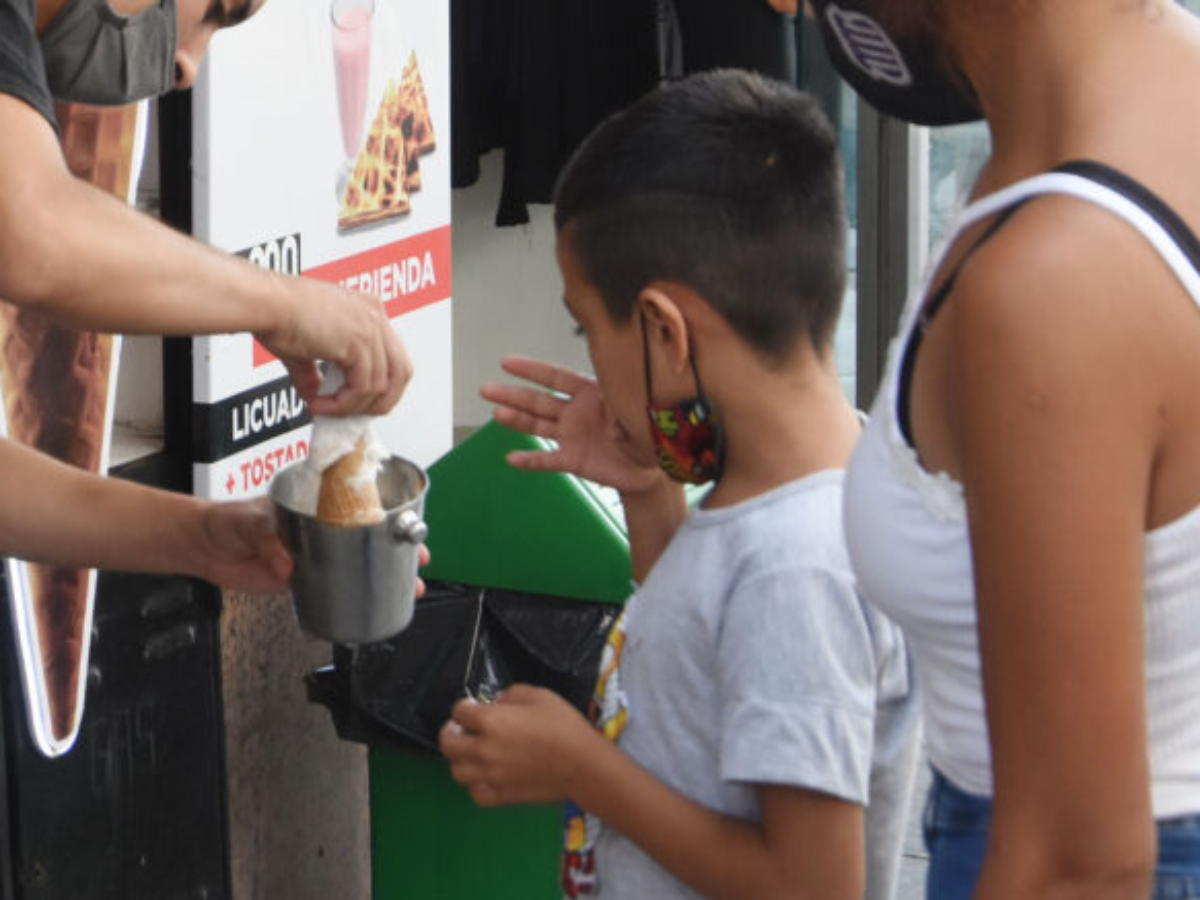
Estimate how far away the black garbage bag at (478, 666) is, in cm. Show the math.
Opposite edges: (308, 677), (589, 709)
Physical span ≈ 34.0 cm
Span in pixels = √((589 - 308)² + (709 - 677)²) = 283 px
Focal length ≈ 2450 px
Distance from the camera = focal length × physical span / span in pixels = 2450 × 34.0 / 283 = 294.3 cm
